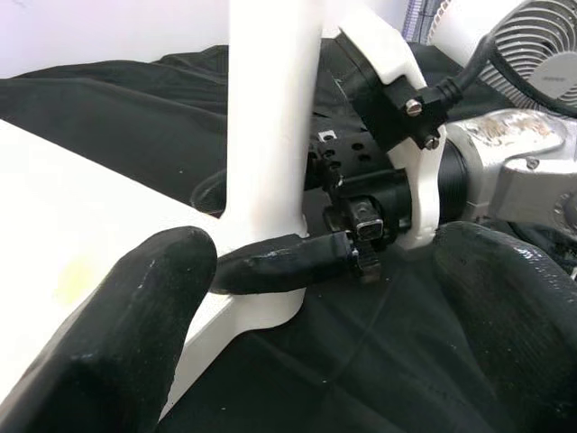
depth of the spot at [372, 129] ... 0.16 meters
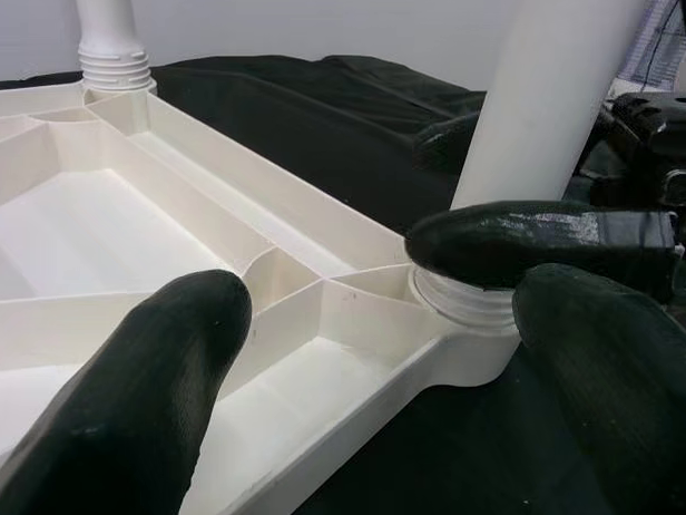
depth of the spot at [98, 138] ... 0.32 meters
